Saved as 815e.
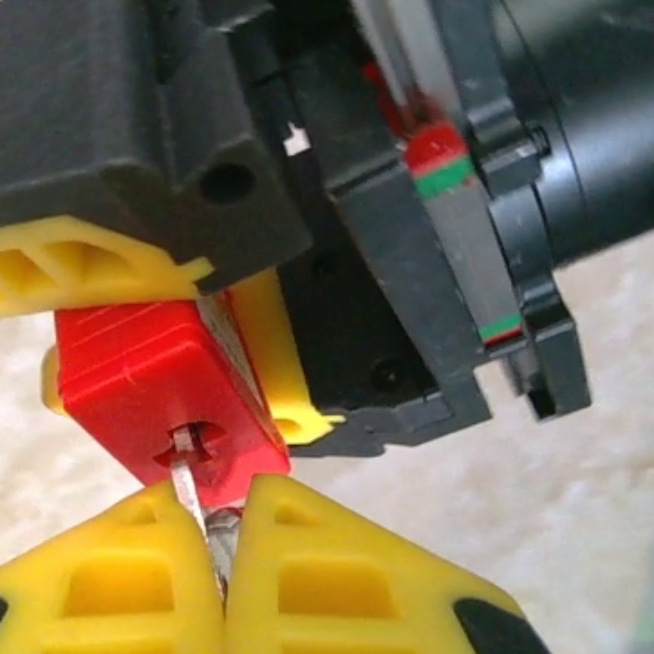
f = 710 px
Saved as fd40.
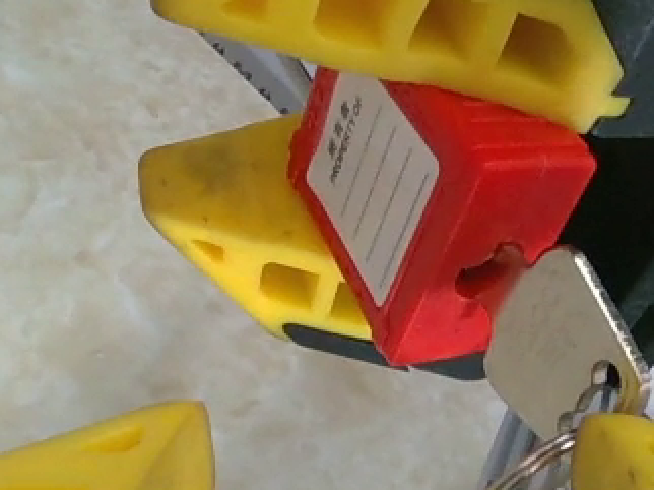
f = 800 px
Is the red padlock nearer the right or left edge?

right

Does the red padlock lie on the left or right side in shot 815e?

left

